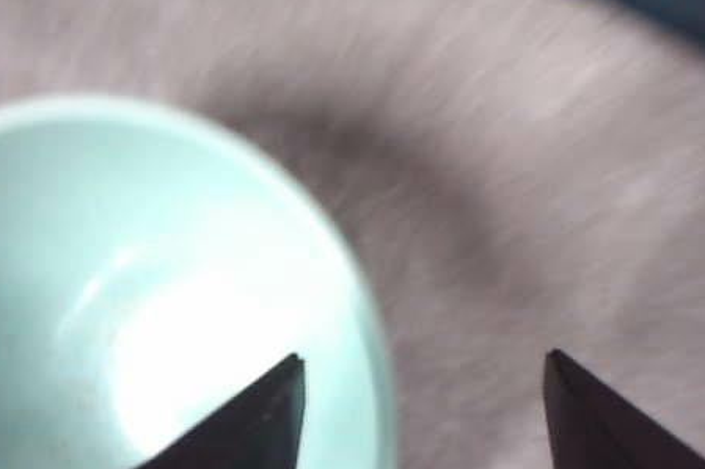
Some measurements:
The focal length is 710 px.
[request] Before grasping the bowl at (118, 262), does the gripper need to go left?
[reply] yep
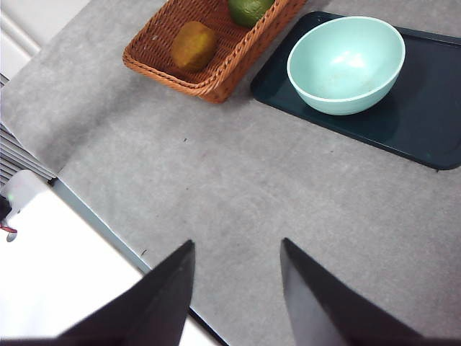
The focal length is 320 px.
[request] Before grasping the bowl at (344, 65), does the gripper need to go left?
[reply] nope
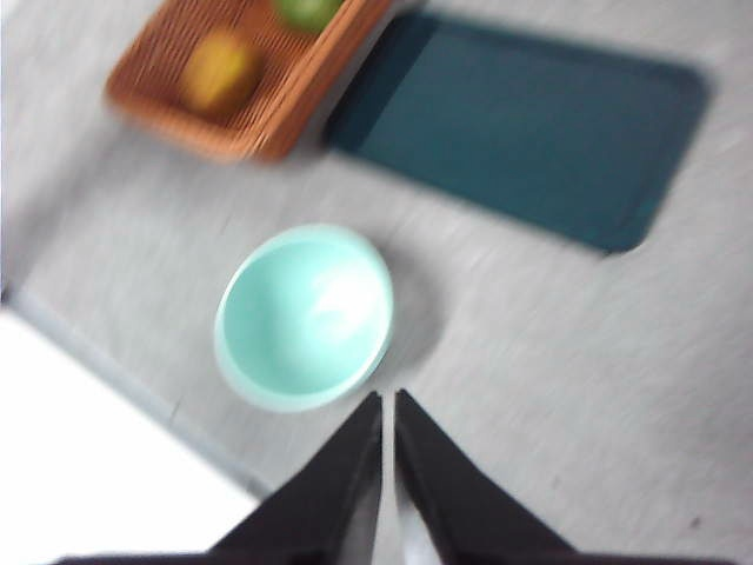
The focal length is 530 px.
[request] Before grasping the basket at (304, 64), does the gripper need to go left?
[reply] yep
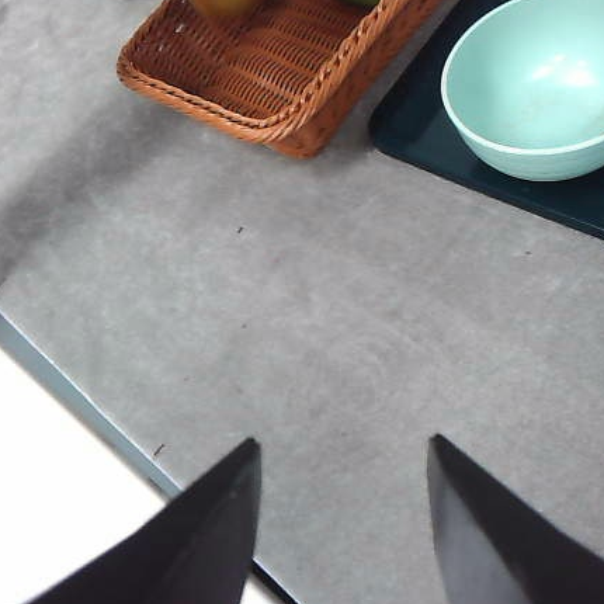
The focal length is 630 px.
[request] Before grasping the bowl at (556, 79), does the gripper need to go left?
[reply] nope
